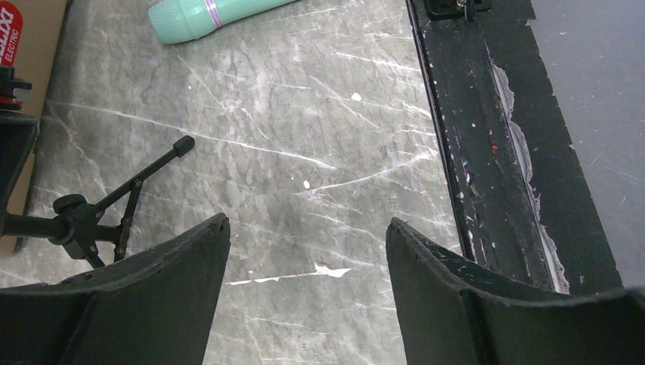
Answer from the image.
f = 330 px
In the image, the sideways direction toward the tripod at x=72, y=231 for the gripper is left.
Moving the tripod at x=72, y=231 over to the microphone at x=184, y=19 requires a horizontal shift in the frame to the right.
Vertical direction in the photo, the microphone at x=184, y=19 to the tripod at x=72, y=231: down.
